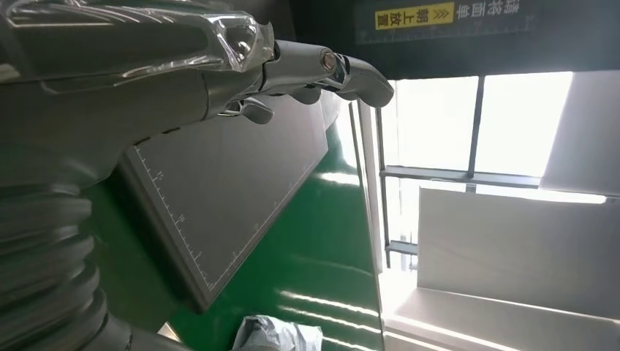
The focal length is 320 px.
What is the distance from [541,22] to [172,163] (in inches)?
16.36

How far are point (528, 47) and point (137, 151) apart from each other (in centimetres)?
42.8

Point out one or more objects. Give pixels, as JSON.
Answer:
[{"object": "plate", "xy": [227, 190]}]

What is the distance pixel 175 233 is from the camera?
316 millimetres

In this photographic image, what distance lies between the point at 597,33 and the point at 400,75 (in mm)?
207

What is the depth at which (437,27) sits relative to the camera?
1.262 ft

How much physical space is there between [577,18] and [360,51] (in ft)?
0.78

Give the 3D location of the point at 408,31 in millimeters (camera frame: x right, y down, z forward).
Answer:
(125, -188, 402)

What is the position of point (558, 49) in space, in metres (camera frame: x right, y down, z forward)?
(0.276, -0.143, 0.347)

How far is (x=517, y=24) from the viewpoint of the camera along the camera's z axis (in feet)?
1.15

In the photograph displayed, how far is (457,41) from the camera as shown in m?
0.39

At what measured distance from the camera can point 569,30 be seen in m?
0.34

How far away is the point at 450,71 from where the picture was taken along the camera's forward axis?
1.334ft

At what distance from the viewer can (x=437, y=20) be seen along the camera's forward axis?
38.1 cm

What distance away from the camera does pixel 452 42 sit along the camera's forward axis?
387 mm
